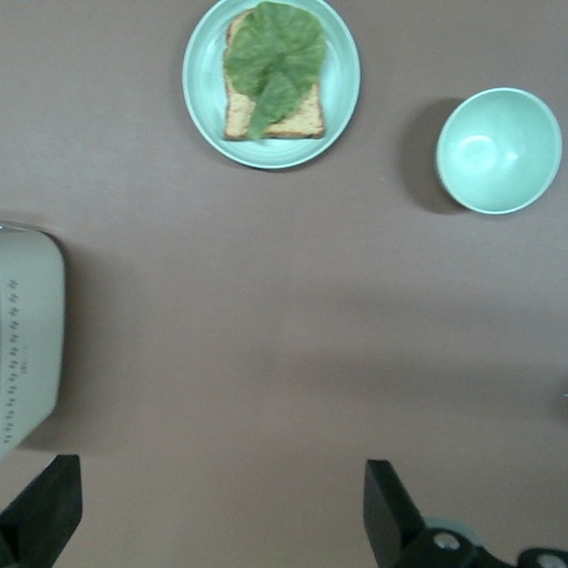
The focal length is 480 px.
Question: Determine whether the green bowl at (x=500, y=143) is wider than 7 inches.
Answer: no

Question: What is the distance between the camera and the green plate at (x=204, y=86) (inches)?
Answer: Looks like 21.9 inches.

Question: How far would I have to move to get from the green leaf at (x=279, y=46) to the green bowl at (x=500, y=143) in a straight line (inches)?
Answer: Somewhere around 11.1 inches.

